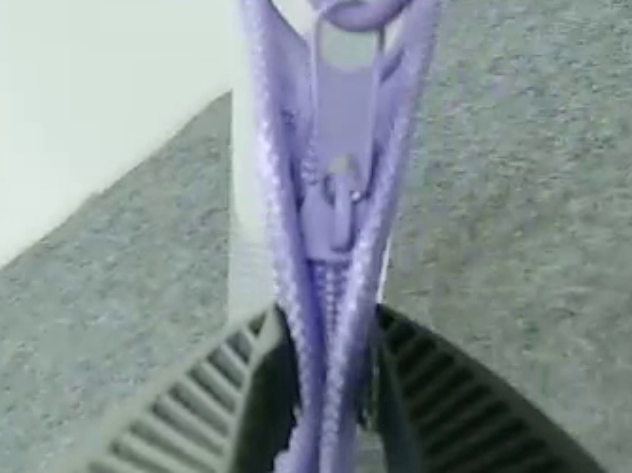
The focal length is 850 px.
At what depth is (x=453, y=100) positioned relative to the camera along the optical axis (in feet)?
1.525

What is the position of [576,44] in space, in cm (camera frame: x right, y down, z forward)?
(14.6, -10.7, 46.4)

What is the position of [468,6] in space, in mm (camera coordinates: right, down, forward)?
(100, -151, 545)

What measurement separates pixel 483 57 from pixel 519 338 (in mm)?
223

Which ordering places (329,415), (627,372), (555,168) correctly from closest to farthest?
(329,415) < (627,372) < (555,168)

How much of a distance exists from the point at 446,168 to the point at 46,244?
0.793 ft

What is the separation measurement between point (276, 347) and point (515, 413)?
3.5 cm

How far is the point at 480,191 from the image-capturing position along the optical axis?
1.298 ft

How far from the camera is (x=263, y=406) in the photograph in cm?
11.5

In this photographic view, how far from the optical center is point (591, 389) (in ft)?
0.957

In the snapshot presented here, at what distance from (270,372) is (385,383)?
0.052ft

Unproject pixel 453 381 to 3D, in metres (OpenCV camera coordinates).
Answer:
(0.019, 0.020, 0.115)

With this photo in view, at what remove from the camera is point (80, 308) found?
1.461 feet

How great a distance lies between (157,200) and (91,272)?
0.058 meters

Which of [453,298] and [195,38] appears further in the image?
[195,38]

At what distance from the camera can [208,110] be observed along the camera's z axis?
1.853ft

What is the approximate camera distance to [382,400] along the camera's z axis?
0.399ft

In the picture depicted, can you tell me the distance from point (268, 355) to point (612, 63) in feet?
1.218

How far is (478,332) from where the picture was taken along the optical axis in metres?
0.330

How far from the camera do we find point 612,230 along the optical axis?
34.5cm

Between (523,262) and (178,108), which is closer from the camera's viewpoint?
(523,262)

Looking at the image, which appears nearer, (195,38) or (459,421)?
(459,421)

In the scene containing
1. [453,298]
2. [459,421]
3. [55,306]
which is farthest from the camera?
[55,306]
